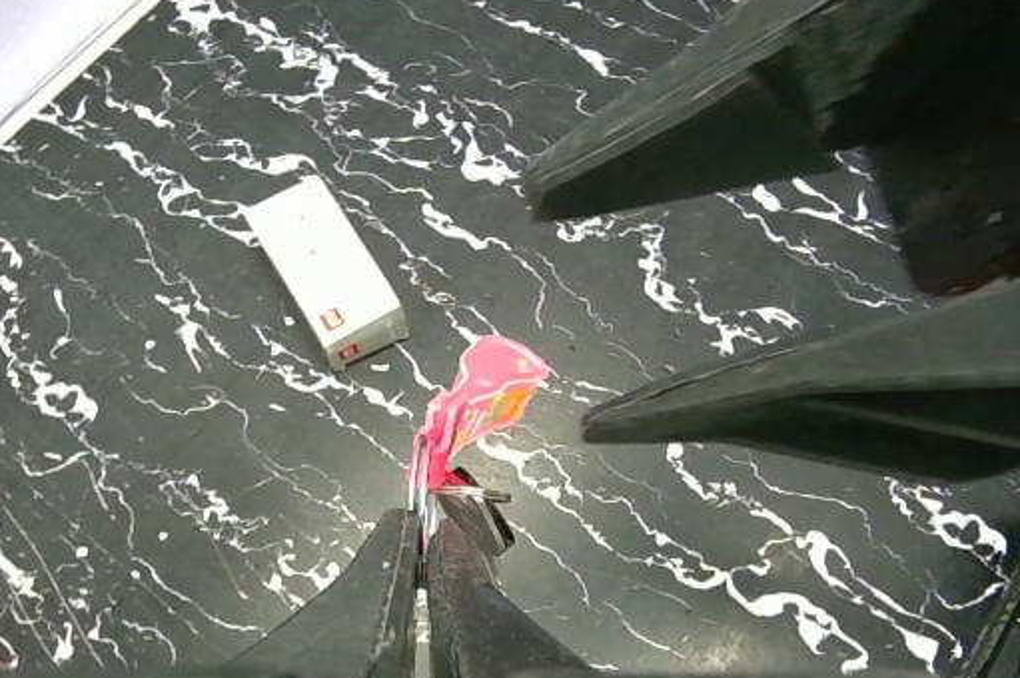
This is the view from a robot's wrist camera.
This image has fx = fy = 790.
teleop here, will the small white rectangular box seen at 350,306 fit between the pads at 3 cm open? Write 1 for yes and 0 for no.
0

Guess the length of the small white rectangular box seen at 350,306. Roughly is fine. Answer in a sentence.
In real life, the small white rectangular box seen at 350,306 is about 12 cm long.

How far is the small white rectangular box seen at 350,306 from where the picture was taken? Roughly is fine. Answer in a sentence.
Relative to the camera, the small white rectangular box seen at 350,306 sits at a depth of 47 cm.

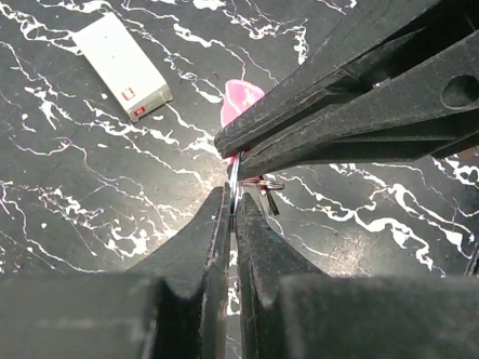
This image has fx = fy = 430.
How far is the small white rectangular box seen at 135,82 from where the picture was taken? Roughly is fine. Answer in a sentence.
Relative to the camera, the small white rectangular box seen at 135,82 sits at a depth of 45 cm.

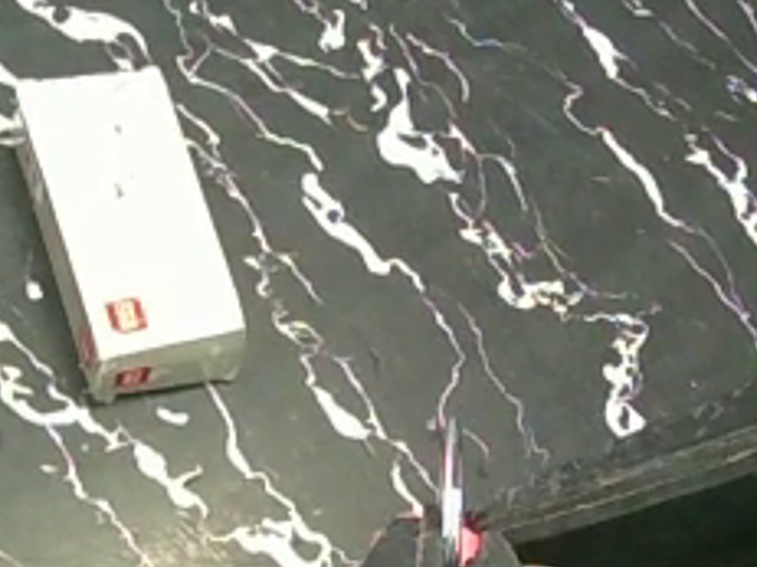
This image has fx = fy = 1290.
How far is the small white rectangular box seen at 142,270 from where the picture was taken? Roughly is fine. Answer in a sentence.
Relative to the camera, the small white rectangular box seen at 142,270 sits at a depth of 45 cm.

